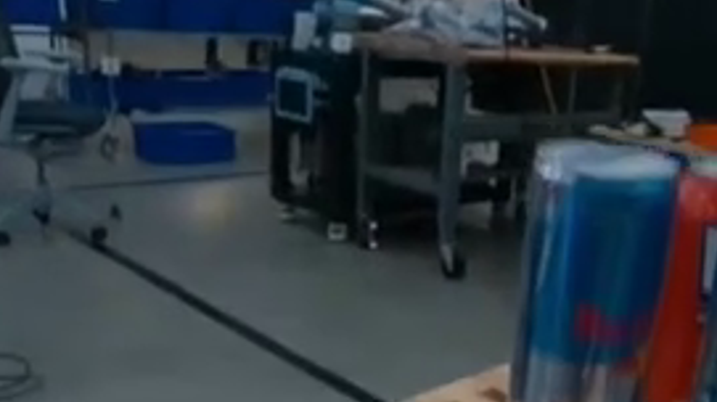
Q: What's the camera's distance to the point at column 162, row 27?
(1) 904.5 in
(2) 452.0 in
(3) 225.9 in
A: 3
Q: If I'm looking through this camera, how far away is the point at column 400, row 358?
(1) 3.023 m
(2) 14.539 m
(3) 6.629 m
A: 1
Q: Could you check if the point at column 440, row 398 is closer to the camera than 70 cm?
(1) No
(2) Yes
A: 2
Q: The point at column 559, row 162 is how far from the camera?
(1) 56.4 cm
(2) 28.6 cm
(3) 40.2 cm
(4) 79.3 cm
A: 2
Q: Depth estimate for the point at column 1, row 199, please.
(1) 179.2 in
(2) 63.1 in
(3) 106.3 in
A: 1
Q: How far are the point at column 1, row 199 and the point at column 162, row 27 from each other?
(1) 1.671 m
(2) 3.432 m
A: 1
